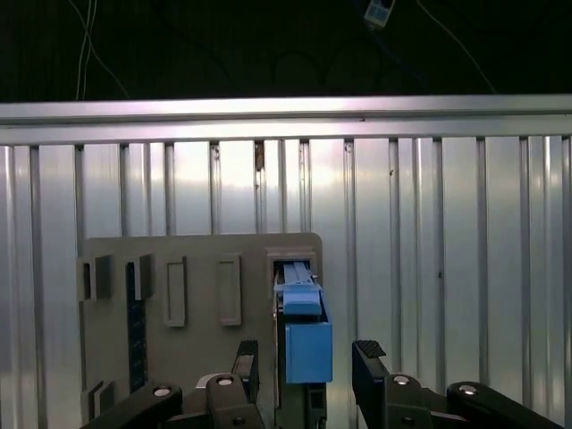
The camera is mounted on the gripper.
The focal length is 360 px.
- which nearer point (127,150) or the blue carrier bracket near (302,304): the blue carrier bracket near (302,304)
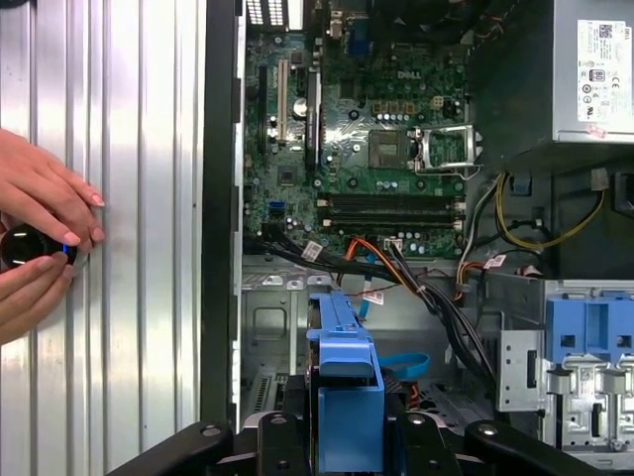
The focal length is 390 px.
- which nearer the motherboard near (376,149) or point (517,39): point (517,39)
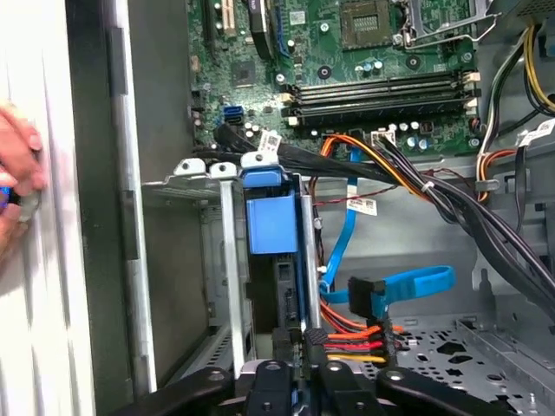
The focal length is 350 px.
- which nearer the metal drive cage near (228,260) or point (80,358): the metal drive cage near (228,260)
